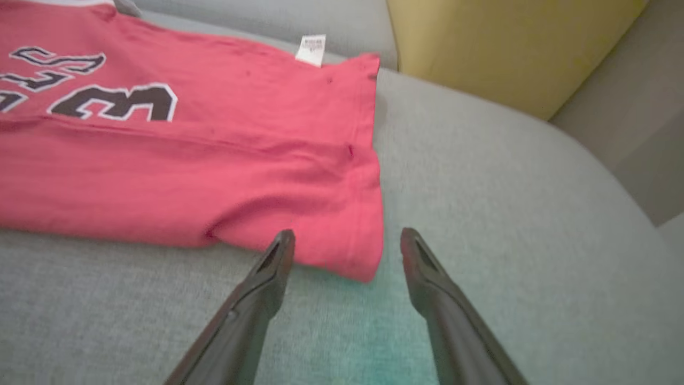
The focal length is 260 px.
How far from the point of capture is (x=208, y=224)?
0.132 metres

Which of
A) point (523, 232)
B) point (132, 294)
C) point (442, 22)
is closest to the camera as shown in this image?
point (132, 294)

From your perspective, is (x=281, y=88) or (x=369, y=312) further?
(x=281, y=88)

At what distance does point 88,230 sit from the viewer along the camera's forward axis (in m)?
0.126

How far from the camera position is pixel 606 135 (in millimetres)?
429

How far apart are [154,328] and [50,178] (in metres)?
0.098

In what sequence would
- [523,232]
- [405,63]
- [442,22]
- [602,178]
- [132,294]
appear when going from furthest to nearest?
[405,63] → [442,22] → [602,178] → [523,232] → [132,294]

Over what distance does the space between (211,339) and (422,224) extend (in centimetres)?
15.4

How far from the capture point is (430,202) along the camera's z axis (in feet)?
0.670

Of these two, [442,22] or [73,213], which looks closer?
[73,213]

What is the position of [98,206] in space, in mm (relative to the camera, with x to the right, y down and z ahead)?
(-121, 7, 129)

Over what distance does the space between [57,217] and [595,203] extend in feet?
1.397

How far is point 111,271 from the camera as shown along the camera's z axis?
0.411ft

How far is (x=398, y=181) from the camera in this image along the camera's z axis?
21.2cm

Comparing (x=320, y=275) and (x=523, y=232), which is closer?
(x=320, y=275)

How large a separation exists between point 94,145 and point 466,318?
0.199m

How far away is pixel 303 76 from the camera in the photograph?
0.860ft

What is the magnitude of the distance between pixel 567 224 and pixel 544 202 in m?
0.026

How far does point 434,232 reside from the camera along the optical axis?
0.609 feet

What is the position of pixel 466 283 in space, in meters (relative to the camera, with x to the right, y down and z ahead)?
(0.078, 0.057, 0.165)

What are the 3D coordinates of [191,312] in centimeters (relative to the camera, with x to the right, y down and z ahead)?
(-7.0, 5.6, 12.3)

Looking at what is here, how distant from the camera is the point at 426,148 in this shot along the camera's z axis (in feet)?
0.828

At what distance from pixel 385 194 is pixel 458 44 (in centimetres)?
38.8
